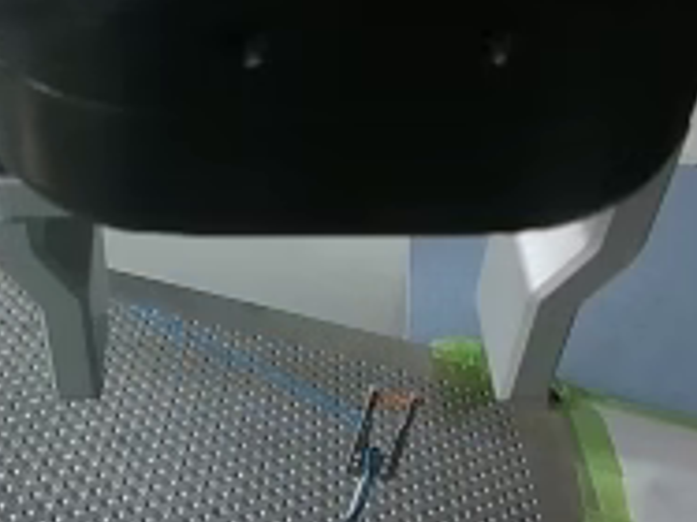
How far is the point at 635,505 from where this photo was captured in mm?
975

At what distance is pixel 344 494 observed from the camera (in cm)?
86.4

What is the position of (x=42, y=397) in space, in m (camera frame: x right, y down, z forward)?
(-0.239, 0.106, 0.864)

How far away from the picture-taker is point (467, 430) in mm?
1003

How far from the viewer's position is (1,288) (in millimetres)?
996

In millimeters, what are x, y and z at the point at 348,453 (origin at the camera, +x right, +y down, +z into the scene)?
(0, 156, 918)

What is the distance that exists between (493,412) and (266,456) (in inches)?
10.05

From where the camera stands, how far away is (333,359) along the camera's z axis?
1047 mm

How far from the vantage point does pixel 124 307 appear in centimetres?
103.0

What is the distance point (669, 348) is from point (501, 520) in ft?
1.460

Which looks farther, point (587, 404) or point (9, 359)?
point (587, 404)

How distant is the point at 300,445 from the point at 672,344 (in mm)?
533

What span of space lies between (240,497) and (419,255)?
1.751 feet

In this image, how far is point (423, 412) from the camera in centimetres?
101.0

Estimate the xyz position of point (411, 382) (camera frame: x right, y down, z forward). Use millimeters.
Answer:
(58, 111, 1049)

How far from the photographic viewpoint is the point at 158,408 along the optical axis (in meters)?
0.896

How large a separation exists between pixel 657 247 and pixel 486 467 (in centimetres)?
54.1

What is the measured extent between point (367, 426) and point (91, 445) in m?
0.249

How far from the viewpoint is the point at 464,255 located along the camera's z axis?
1.318 m
